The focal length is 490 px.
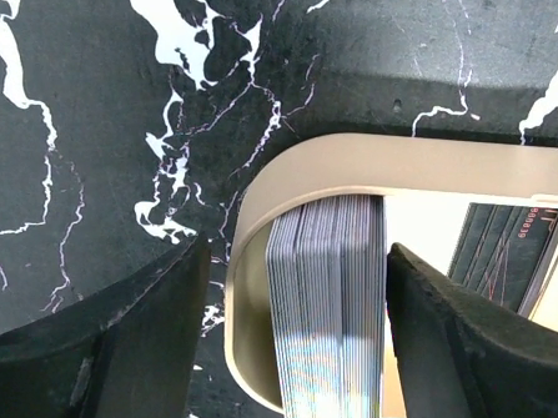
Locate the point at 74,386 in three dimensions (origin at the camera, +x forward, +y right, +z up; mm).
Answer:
(64, -26, -23)

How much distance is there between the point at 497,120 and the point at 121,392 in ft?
0.463

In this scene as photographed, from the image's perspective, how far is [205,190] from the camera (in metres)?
0.180

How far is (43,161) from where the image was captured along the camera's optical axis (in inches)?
6.89

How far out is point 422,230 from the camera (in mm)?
187

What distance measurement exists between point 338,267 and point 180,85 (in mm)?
80

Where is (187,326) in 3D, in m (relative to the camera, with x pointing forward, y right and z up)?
(0.124, -0.022, -0.029)

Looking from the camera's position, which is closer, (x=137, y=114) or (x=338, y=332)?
(x=338, y=332)

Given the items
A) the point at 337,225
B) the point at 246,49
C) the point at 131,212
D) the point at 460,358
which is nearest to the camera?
the point at 460,358

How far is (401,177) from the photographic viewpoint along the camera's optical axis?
0.131 m

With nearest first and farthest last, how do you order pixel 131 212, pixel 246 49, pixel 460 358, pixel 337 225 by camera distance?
pixel 460 358, pixel 337 225, pixel 246 49, pixel 131 212

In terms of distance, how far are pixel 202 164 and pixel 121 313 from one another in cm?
9.3

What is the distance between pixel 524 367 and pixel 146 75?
138mm

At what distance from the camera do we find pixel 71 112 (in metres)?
0.164

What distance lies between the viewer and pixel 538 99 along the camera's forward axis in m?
0.157

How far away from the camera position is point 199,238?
0.466 feet

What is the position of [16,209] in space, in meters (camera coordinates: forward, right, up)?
(0.186, -0.098, 0.000)

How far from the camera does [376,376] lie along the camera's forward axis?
140mm

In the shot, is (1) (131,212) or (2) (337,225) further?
(1) (131,212)

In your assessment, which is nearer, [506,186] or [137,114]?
[506,186]

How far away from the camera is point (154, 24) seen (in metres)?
0.147

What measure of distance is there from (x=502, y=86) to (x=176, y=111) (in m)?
0.108

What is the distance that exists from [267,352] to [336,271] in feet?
0.194
